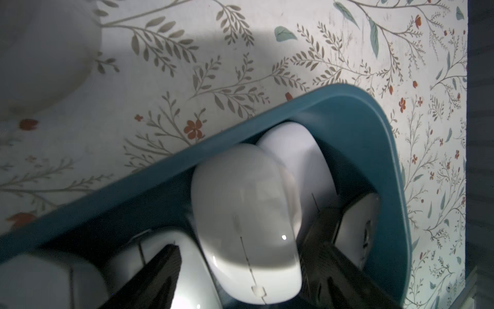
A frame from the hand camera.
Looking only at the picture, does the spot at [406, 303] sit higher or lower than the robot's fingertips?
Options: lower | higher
lower
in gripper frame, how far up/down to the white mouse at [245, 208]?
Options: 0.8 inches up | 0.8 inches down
0.8 inches up
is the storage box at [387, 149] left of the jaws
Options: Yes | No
No
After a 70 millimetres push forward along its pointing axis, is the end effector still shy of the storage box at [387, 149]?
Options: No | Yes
No
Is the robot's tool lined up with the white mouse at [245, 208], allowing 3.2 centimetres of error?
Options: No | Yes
Yes
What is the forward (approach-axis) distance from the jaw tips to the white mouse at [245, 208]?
0.3 inches
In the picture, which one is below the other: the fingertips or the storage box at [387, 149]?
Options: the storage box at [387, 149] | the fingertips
the fingertips
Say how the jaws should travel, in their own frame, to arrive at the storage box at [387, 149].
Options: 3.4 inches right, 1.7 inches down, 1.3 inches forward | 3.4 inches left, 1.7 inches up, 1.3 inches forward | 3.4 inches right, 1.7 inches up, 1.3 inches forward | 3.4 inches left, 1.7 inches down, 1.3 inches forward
3.4 inches right, 1.7 inches up, 1.3 inches forward
